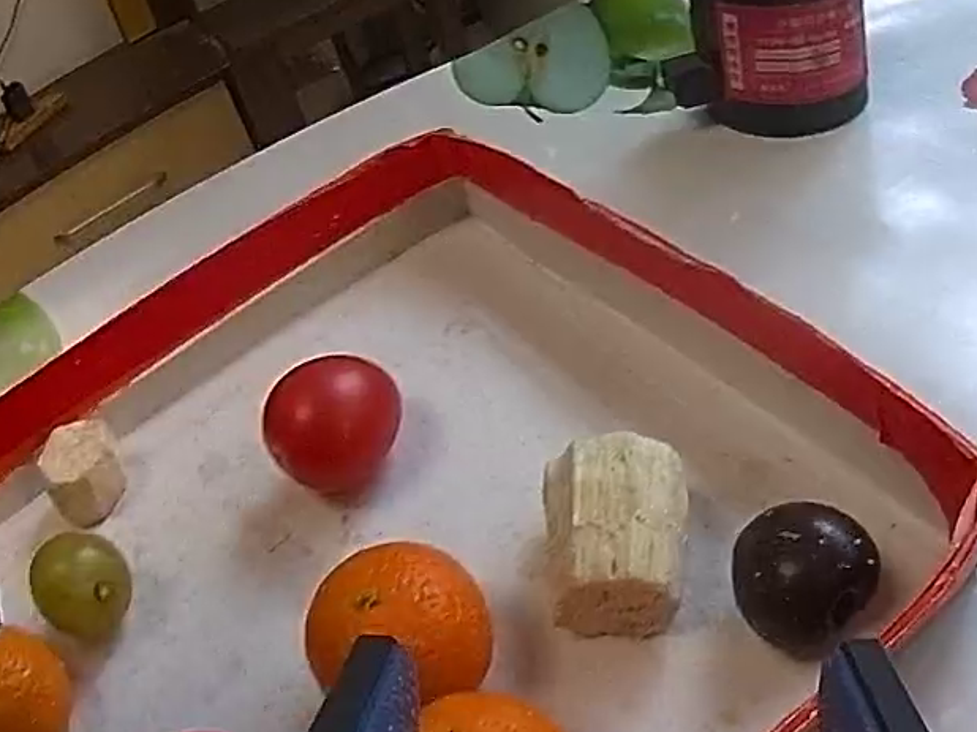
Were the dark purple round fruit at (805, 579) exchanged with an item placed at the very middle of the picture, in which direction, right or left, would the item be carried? Right
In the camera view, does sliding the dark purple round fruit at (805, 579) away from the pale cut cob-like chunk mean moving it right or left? Right
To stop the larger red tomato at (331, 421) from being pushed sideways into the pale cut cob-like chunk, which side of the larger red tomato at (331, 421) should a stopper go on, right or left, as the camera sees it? Right
